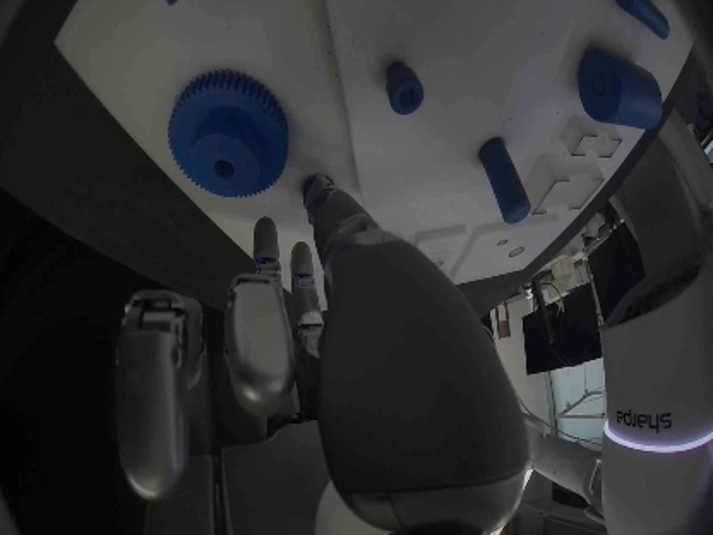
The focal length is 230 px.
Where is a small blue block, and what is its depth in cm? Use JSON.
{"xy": [511, 198], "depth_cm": 9.4}
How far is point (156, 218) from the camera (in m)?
0.149
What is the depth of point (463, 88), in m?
0.079
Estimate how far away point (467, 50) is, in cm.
6.4
